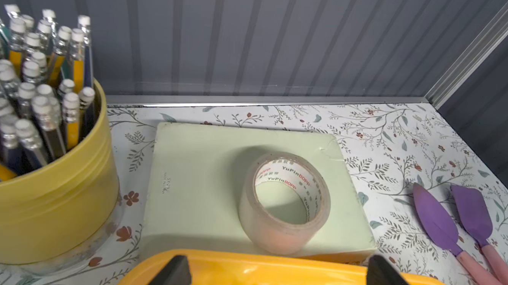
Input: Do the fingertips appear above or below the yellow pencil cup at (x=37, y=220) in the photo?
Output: Below.
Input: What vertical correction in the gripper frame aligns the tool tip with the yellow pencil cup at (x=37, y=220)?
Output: 1.7 in down.
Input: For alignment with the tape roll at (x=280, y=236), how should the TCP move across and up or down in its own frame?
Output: 0.2 in right / 4.7 in down.
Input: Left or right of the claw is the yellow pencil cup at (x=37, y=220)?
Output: Left.
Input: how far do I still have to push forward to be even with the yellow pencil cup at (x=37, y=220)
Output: 2.5 in.
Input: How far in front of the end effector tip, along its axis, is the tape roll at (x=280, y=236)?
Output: 4.5 in.
